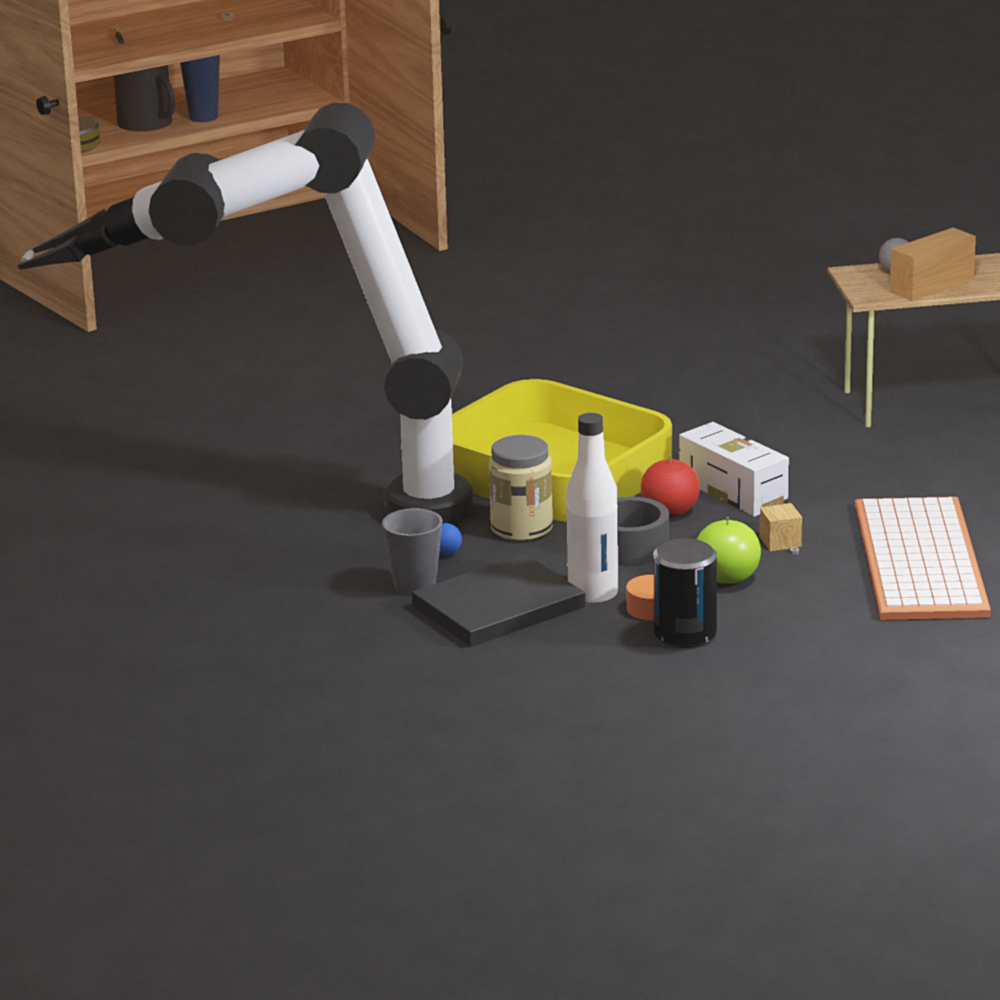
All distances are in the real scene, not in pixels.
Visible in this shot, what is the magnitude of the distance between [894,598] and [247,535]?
2.704ft

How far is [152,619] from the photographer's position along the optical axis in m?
3.86

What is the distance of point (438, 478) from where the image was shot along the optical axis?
4052 mm

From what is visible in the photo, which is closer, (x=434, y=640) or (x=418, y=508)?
(x=434, y=640)

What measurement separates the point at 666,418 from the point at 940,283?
40.9 cm

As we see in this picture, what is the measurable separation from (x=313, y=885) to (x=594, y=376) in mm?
1316

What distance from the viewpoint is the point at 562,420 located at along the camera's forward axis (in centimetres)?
431.1

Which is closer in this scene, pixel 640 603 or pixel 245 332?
pixel 640 603

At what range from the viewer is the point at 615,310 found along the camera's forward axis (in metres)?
4.68

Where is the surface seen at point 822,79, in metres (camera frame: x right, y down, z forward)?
(0.560, -0.730, 5.580)

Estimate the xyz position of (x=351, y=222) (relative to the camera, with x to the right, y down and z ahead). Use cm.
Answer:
(-18.1, -33.7, 391.0)

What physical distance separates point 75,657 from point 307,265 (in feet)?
4.04

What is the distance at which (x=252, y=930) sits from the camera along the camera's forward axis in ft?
10.69

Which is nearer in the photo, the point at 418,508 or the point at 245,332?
the point at 418,508

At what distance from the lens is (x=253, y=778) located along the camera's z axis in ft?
11.57

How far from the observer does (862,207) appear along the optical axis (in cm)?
502.6

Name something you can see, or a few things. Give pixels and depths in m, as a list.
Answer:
- can [685,592]: 3.730 m
- ball [449,540]: 3.970 m

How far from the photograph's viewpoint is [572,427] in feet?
14.12
